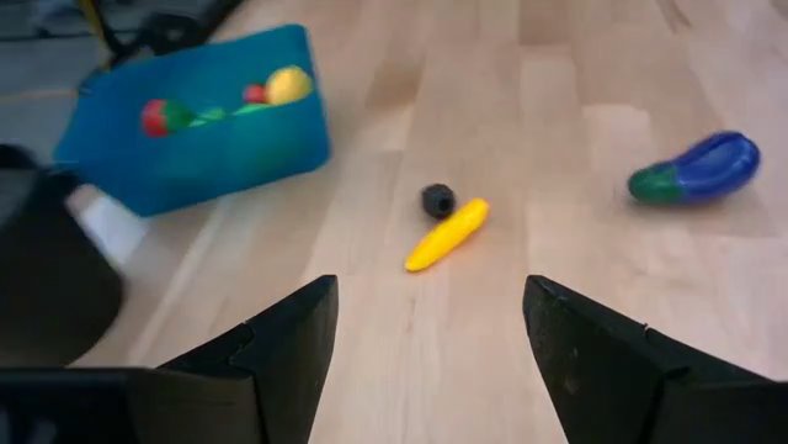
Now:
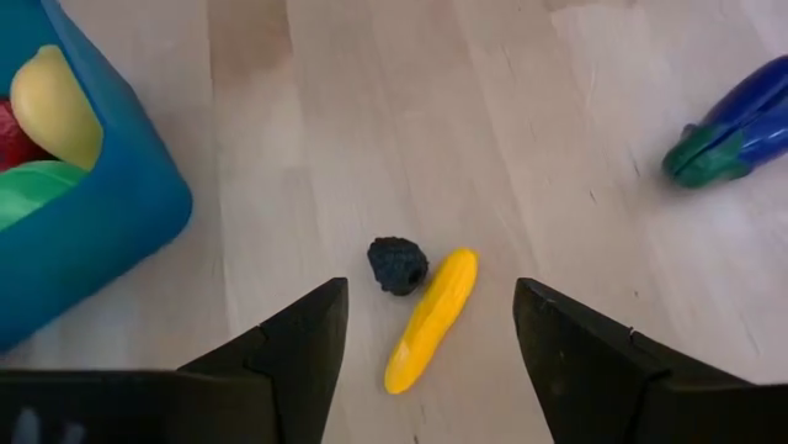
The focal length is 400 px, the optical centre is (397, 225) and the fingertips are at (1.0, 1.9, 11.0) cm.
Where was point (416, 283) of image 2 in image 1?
[446, 211]
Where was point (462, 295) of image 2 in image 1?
[474, 223]
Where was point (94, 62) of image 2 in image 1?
[316, 78]
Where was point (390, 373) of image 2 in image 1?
[412, 257]
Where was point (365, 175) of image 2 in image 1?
[435, 158]
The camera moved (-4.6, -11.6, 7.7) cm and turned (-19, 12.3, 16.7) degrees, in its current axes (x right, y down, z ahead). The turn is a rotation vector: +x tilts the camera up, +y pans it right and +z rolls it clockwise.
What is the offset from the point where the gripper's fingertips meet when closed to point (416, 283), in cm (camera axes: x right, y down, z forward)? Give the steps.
Match in image 1: (446, 211)
Lens distortion: small
With the camera's turn undone = (446, 211) rotated by (19, -12.3, -16.7) degrees = (334, 71)
Disparity in y = 71 - 283 = -212 px
Pixels from centre = 71 - 225 = -154 px
Depth = (focal length * move down - pixels from centre * move ahead) / disparity = (400 * (-11.6) - (-154) * 7.7) / (-212) = (-4640 - (-1185.8)) / (-212) = -3454.2 / (-212) = 16.3 cm
Right of the camera = (x - centre x) * depth / focal length = (416 - 397) * 16.3 / 400 = 0.8 cm
Down from the camera = (y - centre y) * depth / focal length = (283 - 225) * 16.3 / 400 = 2.4 cm
Offset = (right, down, depth) - fingertips = (0.8, 2.4, 16.3) - (1.0, 1.9, 11.0) = (-0.2, 0.5, 5.3) cm
Would the fingertips close on that exact spot? no
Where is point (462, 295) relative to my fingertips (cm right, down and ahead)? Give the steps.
Match in image 1: (474, 223)
Lens distortion: small
With the camera's turn undone = (474, 223) rotated by (19, -12.3, -16.7) degrees = (366, 77)
Disparity in y = 77 - 295 = -218 px
Pixels from centre = 77 - 225 = -148 px
Depth = (focal length * move down - pixels from centre * move ahead) / disparity = (400 * (-11.6) - (-148) * 7.7) / (-218) = (-4640 - (-1139.6)) / (-218) = -3500.4 / (-218) = 16.1 cm
Right of the camera = (x - centre x) * depth / focal length = (462 - 397) * 16.1 / 400 = 2.6 cm
Down from the camera = (y - centre y) * depth / focal length = (295 - 225) * 16.1 / 400 = 2.8 cm
Offset = (right, down, depth) - fingertips = (2.6, 2.8, 16.1) - (1.0, 1.9, 11.0) = (1.6, 0.9, 5.1) cm
Would the fingertips close on that exact spot? no
